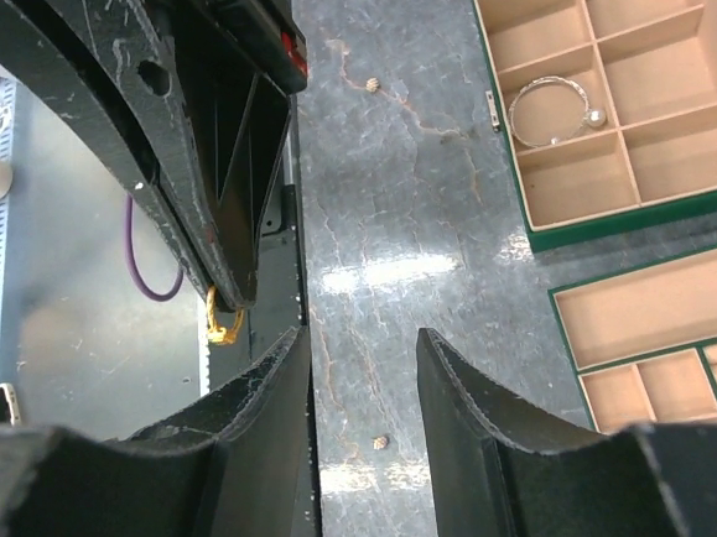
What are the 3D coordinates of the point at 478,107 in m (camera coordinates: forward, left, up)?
(0.458, -0.114, 0.154)

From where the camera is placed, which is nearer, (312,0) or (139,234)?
(312,0)

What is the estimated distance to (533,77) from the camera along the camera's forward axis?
427 millimetres

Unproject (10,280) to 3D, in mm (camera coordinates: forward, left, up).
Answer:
(681, 486, -17)

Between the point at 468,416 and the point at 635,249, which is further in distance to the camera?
the point at 635,249

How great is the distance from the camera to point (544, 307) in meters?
0.41

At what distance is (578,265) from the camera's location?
1.312 feet

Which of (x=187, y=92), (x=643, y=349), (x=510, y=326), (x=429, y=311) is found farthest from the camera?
(x=429, y=311)

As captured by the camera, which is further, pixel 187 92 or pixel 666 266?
pixel 666 266

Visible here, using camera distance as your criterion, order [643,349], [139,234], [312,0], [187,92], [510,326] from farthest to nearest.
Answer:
[139,234]
[312,0]
[510,326]
[643,349]
[187,92]

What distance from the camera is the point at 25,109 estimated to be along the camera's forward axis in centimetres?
73.7

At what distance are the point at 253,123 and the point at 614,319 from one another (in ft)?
1.07

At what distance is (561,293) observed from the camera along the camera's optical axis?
1.287 ft

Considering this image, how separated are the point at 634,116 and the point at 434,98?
0.591ft

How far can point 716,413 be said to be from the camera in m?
0.33

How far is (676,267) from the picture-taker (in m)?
0.37

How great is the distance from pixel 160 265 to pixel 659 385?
1.714 feet

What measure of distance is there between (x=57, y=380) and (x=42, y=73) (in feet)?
1.96

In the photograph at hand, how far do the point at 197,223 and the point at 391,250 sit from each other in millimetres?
327

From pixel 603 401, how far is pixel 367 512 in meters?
0.23

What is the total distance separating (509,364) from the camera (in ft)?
1.34

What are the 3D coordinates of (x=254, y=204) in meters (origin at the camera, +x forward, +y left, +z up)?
(0.180, 0.038, 0.024)

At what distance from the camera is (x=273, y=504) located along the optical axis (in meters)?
0.09
